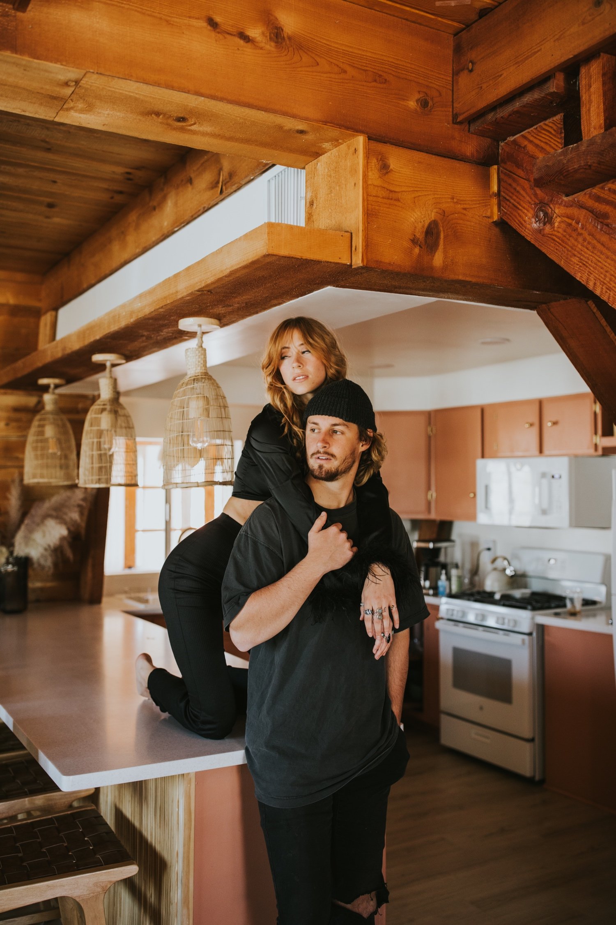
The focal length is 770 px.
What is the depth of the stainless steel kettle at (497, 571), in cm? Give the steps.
Opposite edges: (500, 555), (500, 592)
Physical size ≈ 24.0 cm
Apparent size = 592 - 555 = 37 px
Distance from the camera = focal length · physical size / apparent size = 770 · 24.0 / 37 = 499.5 cm
